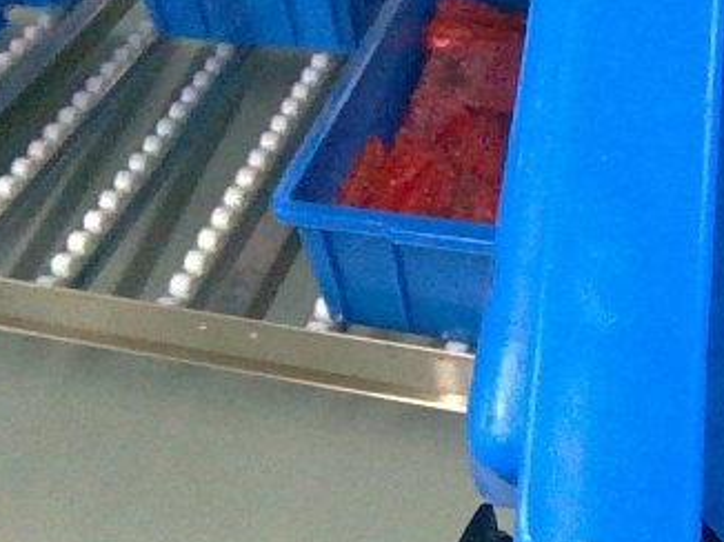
### Tell me which of the smaller blue bin at <409, 225> and the point at <260, 349> is more distant from the lens.
the point at <260, 349>

### depth from camera for the point at <49, 280>
Report lengths in mm.
around 1107 mm

### For the point at <118, 283> and the point at <605, 156>, which is farther from the camera?
the point at <118, 283>

